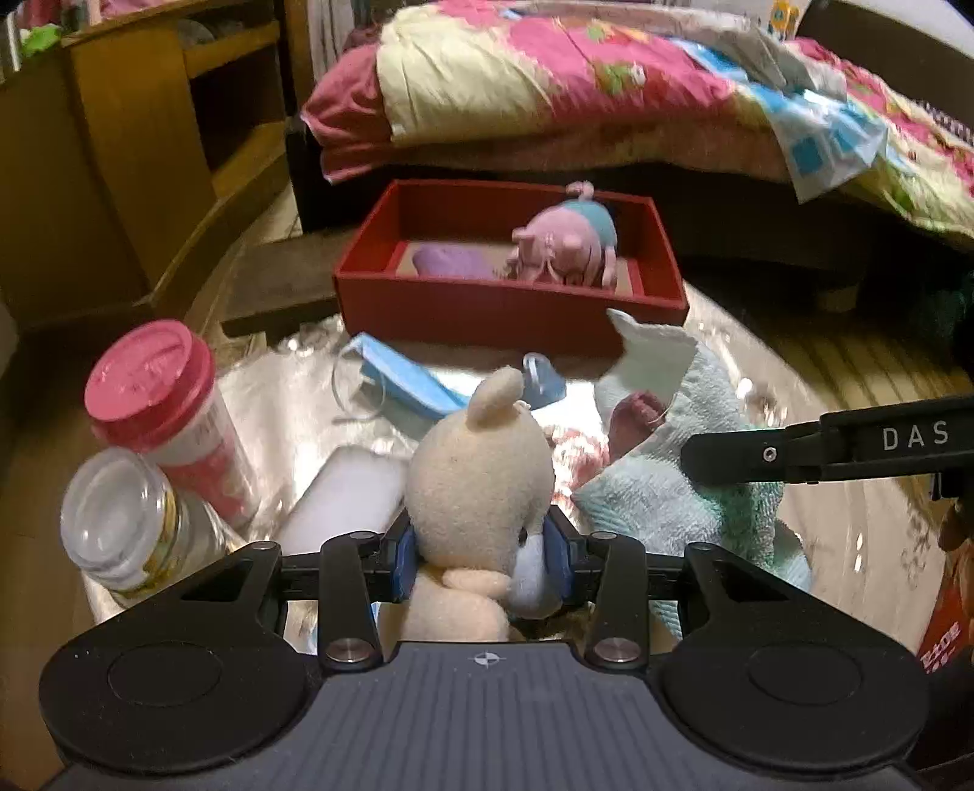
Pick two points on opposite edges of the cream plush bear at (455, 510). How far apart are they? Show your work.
Physical size ≈ 3.9 cm
Endpoints: (405, 500), (541, 527)
Size in pixels = √((541 - 405)² + (527 - 500)²) = 139 px
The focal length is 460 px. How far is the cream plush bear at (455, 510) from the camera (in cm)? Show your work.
Depth = focal length × physical size / size in pixels = 460 × 3.9 / 139 = 12.9 cm
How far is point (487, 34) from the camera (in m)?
0.46
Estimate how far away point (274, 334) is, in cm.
44.8
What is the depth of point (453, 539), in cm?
11.4
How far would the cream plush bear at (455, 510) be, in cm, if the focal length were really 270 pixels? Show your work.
Depth = focal length × physical size / size in pixels = 270 × 3.9 / 139 = 7.6 cm
